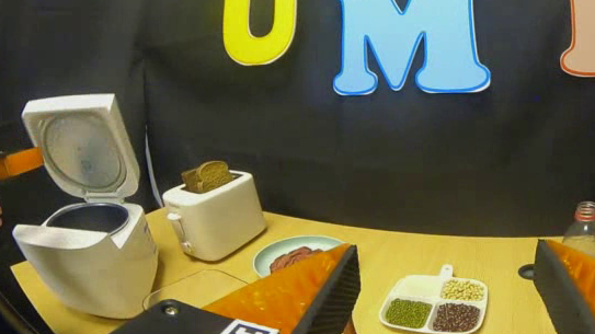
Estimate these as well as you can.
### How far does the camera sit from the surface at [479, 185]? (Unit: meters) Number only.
0.606

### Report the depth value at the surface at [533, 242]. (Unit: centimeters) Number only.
56.7

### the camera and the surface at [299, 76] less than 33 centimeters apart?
No.

